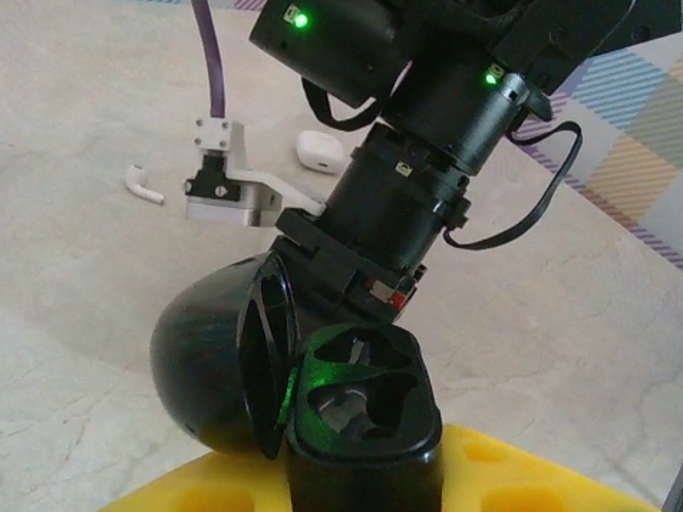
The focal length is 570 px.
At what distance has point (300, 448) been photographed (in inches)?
2.64

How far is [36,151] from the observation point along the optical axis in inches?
15.45

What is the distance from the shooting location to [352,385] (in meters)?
0.081

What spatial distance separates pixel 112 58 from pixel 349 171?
367 millimetres

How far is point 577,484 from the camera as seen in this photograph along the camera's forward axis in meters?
0.067

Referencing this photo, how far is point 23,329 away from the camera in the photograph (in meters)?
0.288

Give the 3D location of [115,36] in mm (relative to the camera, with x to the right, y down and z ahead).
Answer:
(-225, -219, 564)

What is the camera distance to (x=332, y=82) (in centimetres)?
24.6

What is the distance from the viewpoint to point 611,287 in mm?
553

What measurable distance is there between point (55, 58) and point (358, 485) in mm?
534

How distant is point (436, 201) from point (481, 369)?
0.178 meters

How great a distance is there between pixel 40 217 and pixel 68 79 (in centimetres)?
18.2

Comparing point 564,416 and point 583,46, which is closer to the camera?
point 583,46

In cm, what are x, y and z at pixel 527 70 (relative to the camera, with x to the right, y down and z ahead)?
(7.7, -7.7, 22.9)

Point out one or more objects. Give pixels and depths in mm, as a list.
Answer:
- domed black lid (207, 375): 67 mm

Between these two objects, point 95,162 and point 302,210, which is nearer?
point 302,210

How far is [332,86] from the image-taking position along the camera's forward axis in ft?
0.813

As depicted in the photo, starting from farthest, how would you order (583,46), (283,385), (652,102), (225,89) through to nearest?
(652,102) → (225,89) → (583,46) → (283,385)
